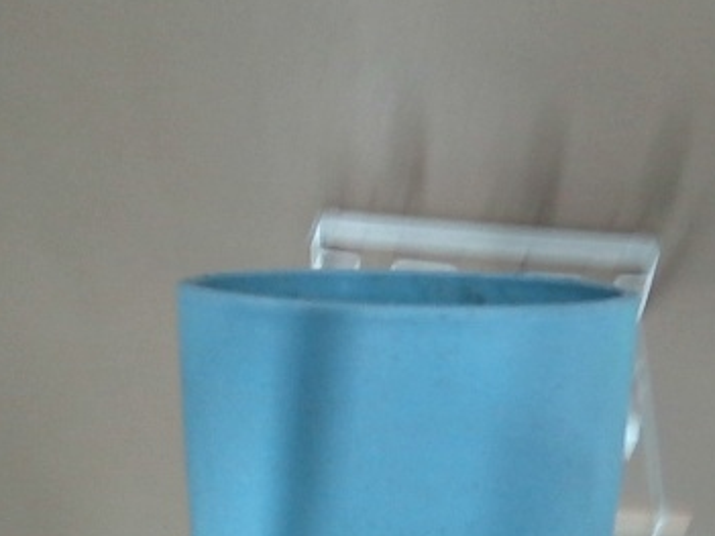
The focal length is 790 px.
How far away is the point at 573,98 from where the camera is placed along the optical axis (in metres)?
0.458

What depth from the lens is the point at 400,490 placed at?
0.330ft

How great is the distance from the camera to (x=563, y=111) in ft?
1.520

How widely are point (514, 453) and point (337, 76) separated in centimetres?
39.8

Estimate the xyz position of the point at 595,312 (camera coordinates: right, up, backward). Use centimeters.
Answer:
(3.3, -0.6, -10.5)

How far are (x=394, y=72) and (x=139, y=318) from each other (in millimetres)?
285

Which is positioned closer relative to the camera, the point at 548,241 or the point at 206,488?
the point at 206,488

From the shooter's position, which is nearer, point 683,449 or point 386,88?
point 386,88

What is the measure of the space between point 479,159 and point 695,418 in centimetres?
29.1

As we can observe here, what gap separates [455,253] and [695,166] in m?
0.166

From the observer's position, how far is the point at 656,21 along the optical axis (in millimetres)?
423

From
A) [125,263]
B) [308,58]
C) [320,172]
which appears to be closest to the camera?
[308,58]

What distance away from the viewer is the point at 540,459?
0.103 metres

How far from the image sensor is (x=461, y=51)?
0.452 meters

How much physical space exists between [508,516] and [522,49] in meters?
0.384

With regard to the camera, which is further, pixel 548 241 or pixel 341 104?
pixel 548 241

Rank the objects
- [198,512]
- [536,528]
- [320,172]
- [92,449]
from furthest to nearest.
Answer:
1. [92,449]
2. [320,172]
3. [198,512]
4. [536,528]

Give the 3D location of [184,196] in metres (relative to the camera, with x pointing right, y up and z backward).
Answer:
(-0.113, 0.047, -0.544)

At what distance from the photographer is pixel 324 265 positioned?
0.559m

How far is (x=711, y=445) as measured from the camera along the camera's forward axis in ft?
2.019

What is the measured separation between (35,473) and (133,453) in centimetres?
10.9

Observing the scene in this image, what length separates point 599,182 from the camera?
1.600 ft

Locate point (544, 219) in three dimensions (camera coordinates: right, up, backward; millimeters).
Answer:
(124, 32, -511)
